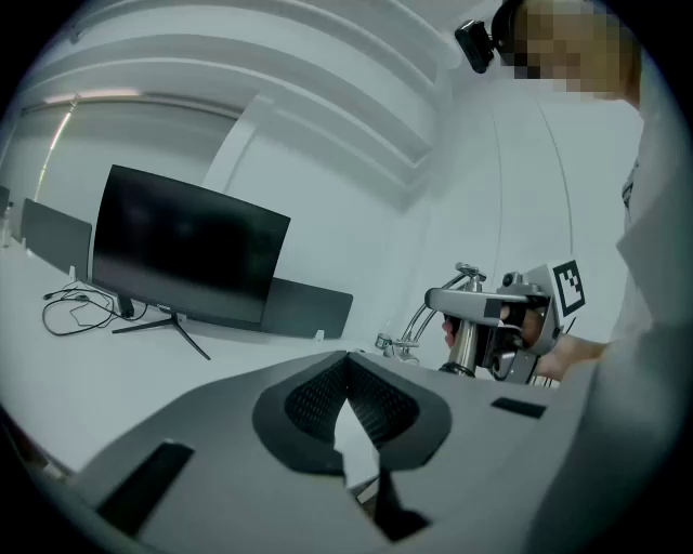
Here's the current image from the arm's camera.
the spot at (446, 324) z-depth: 0.180m
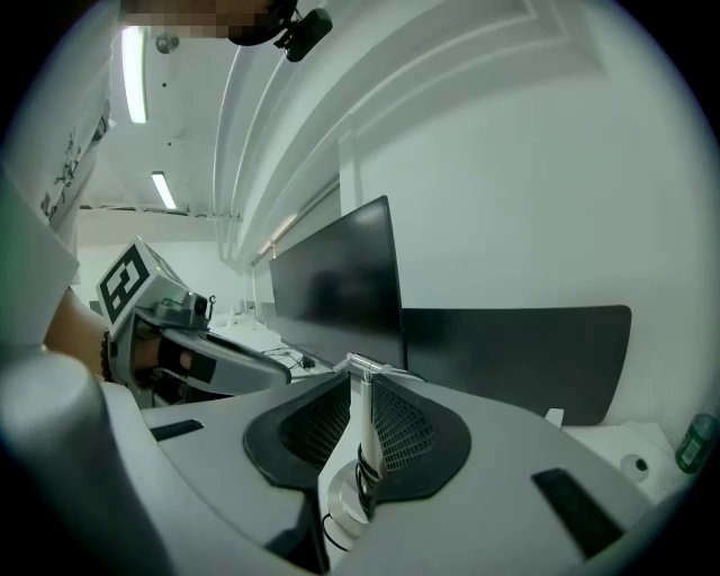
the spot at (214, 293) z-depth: 3.180m
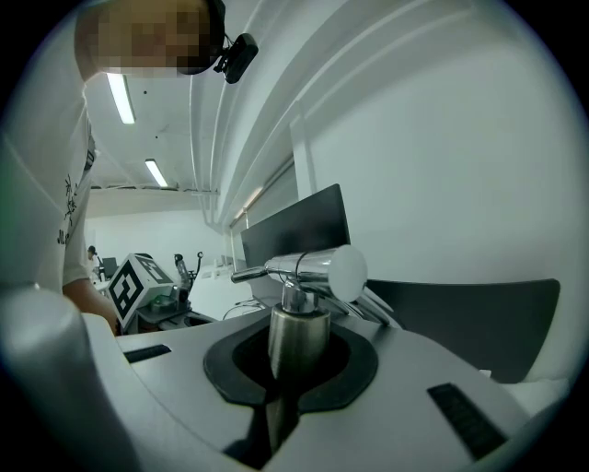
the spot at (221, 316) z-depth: 0.695m
